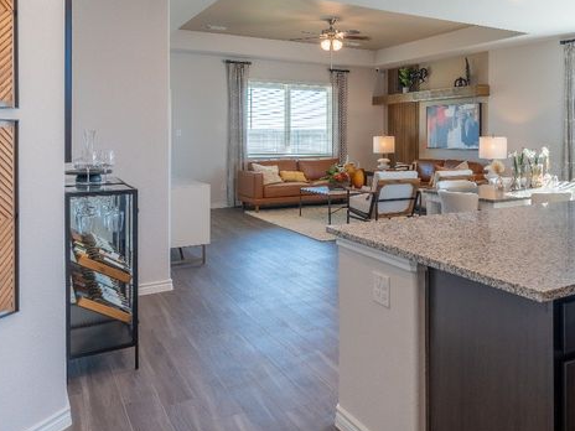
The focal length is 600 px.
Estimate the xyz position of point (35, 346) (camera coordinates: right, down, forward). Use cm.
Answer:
(-94, 51, 264)

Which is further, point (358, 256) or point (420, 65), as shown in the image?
point (420, 65)

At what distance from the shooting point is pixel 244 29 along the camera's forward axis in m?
9.62

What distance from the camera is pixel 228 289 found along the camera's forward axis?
510 cm

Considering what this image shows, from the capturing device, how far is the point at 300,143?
11.5m

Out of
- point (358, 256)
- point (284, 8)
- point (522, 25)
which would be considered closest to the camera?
point (358, 256)

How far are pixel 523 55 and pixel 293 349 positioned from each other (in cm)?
648

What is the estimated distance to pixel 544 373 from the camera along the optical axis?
4.70ft

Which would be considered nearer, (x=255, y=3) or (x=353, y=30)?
(x=255, y=3)

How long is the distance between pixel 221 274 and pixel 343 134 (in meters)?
6.58

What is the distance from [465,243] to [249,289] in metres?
3.24

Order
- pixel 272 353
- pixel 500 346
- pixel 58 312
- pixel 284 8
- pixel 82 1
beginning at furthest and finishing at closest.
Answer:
pixel 284 8 > pixel 82 1 > pixel 272 353 > pixel 58 312 > pixel 500 346

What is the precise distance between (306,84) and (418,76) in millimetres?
2104

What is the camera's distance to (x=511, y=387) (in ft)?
5.13

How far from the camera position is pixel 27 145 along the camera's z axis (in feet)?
8.41

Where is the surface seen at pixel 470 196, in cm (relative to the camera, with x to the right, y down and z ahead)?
(158, -16, 496)

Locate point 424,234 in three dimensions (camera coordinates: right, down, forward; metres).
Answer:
(0.51, 0.07, 2.17)

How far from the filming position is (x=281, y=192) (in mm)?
10264

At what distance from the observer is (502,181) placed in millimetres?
5647

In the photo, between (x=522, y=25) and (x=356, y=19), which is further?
(x=356, y=19)

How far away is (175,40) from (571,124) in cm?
622

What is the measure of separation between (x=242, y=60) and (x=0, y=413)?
892cm

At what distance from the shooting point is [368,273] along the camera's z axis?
220 cm
